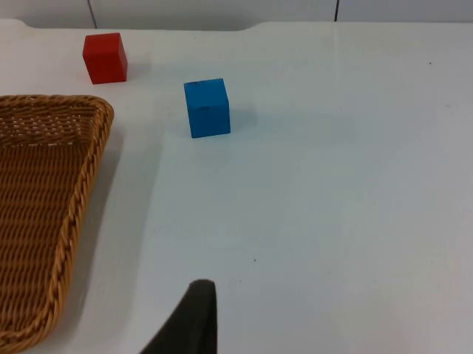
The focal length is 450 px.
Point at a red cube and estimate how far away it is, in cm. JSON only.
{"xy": [104, 58], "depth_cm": 61.5}
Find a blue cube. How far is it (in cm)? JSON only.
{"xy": [207, 108], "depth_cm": 52.6}
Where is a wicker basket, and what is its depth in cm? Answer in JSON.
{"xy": [44, 222], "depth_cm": 47.2}
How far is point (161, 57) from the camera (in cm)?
68.4
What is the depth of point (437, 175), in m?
0.513
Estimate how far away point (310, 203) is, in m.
0.492
